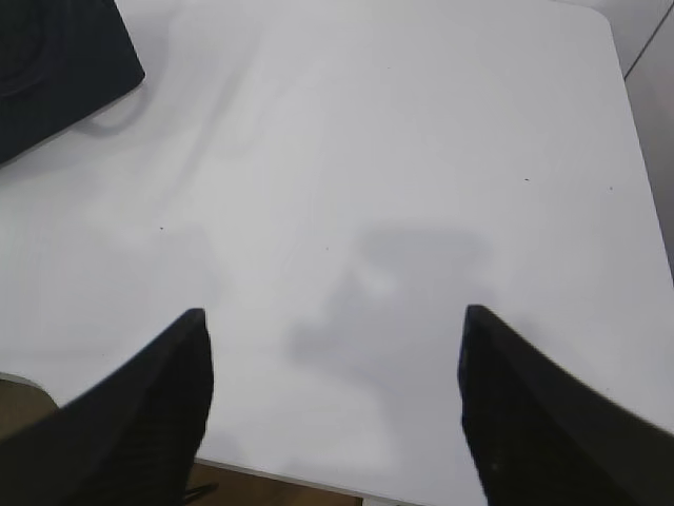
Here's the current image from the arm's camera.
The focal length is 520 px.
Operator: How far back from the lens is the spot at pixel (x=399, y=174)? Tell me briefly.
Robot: I'd estimate 18.1 inches.
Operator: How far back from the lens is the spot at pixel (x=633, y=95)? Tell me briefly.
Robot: I'd estimate 29.1 inches.
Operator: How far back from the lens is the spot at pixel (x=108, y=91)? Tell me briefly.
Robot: I'd estimate 17.4 inches.
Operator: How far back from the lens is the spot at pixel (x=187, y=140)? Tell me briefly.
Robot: I'd estimate 18.1 inches.
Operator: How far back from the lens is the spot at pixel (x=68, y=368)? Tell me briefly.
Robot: I'd estimate 13.3 inches.
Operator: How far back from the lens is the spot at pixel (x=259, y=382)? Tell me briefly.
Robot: I'd estimate 13.5 inches.
